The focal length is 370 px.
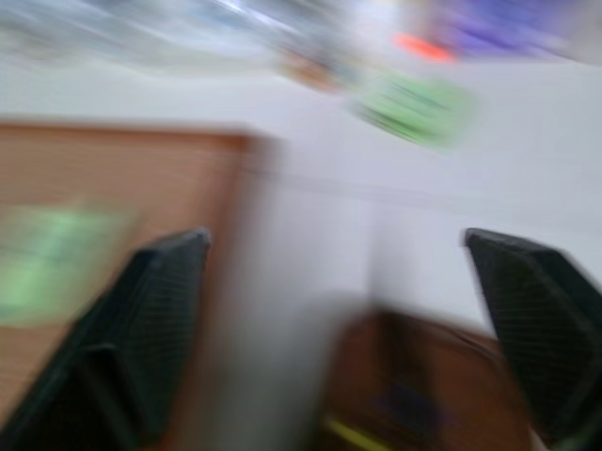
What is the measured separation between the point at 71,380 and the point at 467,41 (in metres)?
0.470

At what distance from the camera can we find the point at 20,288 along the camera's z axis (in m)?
0.171

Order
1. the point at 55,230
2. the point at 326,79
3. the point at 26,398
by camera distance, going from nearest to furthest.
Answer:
the point at 26,398, the point at 55,230, the point at 326,79

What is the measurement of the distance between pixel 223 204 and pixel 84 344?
0.514ft

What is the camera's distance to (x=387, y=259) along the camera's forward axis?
0.619ft

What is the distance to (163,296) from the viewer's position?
72 mm

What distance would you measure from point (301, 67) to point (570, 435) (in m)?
0.357

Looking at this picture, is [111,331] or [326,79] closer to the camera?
[111,331]

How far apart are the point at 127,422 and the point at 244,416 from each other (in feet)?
0.250

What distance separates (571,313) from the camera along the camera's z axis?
0.062m

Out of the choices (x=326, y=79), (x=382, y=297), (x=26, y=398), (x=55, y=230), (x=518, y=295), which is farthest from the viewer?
(x=326, y=79)

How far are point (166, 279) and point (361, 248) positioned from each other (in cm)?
13.6

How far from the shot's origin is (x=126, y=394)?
0.202 ft

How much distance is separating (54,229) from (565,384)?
225 mm

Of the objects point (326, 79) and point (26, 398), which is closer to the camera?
point (26, 398)

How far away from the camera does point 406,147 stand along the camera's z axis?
0.269m

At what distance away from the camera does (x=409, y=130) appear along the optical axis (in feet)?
0.933

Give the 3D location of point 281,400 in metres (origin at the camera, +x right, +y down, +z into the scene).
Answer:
(-0.005, 0.065, 0.136)

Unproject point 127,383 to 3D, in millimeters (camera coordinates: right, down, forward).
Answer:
(-28, 26, 61)

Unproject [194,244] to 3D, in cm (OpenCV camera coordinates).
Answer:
(-2.6, 0.5, 9.4)

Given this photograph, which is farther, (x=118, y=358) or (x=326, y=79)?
(x=326, y=79)

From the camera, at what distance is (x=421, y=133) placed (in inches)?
11.09

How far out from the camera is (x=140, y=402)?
64mm
